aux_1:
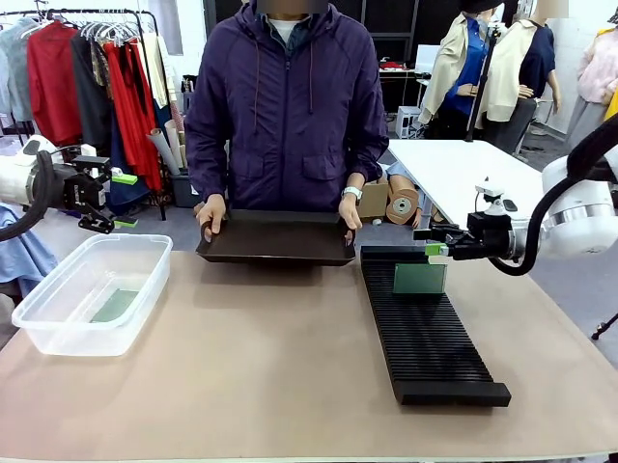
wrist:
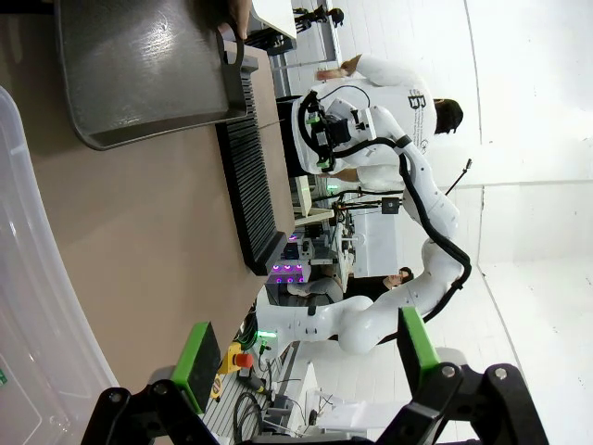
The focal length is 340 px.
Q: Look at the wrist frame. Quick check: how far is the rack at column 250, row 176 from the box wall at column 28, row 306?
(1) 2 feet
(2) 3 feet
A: 1
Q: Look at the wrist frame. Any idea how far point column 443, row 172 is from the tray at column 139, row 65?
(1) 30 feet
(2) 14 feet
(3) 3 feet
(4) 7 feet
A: 2
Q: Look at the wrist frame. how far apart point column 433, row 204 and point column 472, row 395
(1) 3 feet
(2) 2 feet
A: 1
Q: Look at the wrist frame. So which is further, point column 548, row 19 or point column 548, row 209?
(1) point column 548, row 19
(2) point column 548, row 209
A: 2
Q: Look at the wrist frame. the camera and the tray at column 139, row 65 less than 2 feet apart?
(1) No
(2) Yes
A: 2
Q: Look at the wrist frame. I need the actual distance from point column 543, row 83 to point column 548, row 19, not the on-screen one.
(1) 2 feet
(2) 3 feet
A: 2
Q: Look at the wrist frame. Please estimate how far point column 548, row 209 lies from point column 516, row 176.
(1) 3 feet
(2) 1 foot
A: 1
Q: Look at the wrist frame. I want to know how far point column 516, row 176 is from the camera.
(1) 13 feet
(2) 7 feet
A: 1
